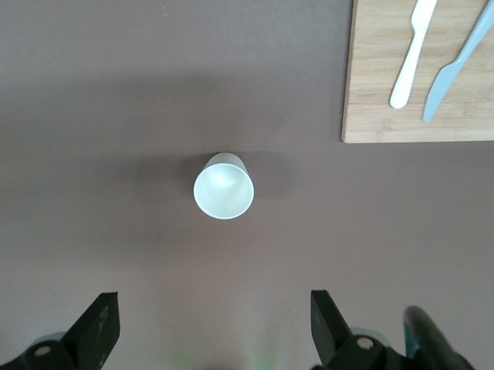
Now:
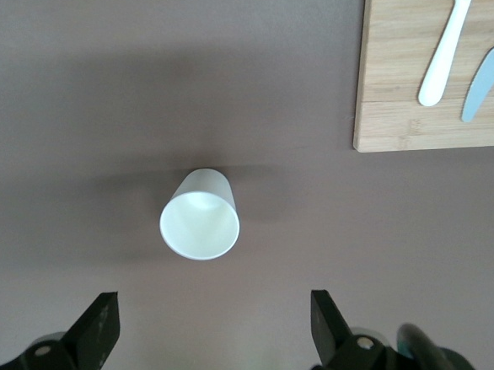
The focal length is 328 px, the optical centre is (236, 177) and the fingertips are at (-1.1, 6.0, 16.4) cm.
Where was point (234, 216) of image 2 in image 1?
[250, 185]
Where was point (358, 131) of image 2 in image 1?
[345, 127]
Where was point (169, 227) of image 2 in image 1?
[199, 193]
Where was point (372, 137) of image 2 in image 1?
[355, 131]
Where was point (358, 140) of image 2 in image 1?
[345, 133]
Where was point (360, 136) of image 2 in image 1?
[346, 130]
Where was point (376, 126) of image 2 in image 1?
[358, 122]
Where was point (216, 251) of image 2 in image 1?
[233, 213]
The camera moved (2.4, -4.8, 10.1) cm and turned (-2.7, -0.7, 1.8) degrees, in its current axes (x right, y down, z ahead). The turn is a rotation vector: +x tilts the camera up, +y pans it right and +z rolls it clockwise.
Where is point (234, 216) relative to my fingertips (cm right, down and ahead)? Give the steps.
Same point in image 1: (250, 185)
Lens distortion: small
Without the rotation = (250, 185) rotated by (2.7, 0.7, -1.8) degrees = (254, 169)
Shift in y = 169 − 216 = -47 px
Pixels from centre = 169 − 177 = -8 px
Depth = (focal length × move down − pixels from centre × move ahead) ÷ shift = (328 × (-4.8) − (-8) × 10.1) ÷ (-47) = (-1574.4 − (-80.8)) ÷ (-47) = -1493.6 ÷ (-47) = 31.8 cm
Right of the camera = (x − centre x) × depth ÷ focal length = (234 − 236) × 31.8 ÷ 328 = -0.2 cm
Down from the camera = (y − centre y) × depth ÷ focal length = (216 − 177) × 31.8 ÷ 328 = 3.8 cm
Offset = (right, down, depth) − fingertips = (-0.2, 3.8, 31.8) − (-1.1, 6.0, 16.4) = (0.9, -2.2, 15.4) cm
Between the fingers? no
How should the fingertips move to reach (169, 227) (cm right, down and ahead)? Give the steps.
Same point in image 1: (199, 193)
Lens distortion: small
Without the rotation = (199, 193) rotated by (2.7, 0.7, -1.8) degrees = (203, 179)
Shift in y = 179 − 227 = -48 px
Pixels from centre = 179 − 177 = 2 px
Depth = (focal length × move down − pixels from centre × move ahead) ÷ shift = (328 × (-4.8) − 2 × 10.1) ÷ (-48) = (-1574.4 − 20.2) ÷ (-48) = -1594.6 ÷ (-48) = 33.2 cm
Right of the camera = (x − centre x) × depth ÷ focal length = (169 − 236) × 33.2 ÷ 328 = -6.8 cm
Down from the camera = (y − centre y) × depth ÷ focal length = (227 − 177) × 33.2 ÷ 328 = 5.1 cm
Offset = (right, down, depth) − fingertips = (-6.8, 5.1, 33.2) − (-1.1, 6.0, 16.4) = (-5.7, -0.9, 16.8) cm
Between the fingers? no
